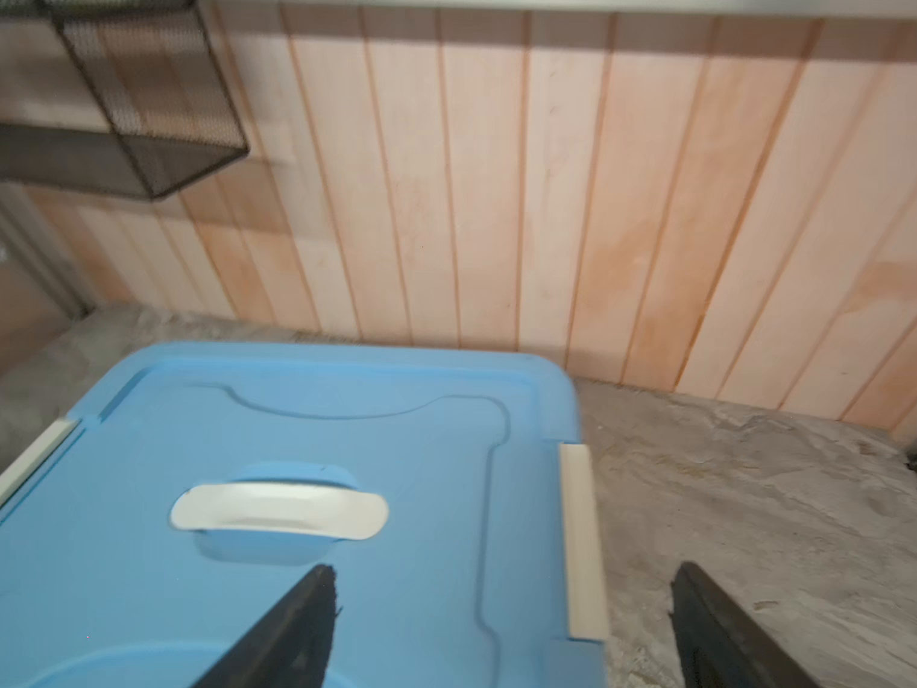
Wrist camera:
### whats the distance gripper tips -> the blue lid at [102, 604]
~21.0 cm

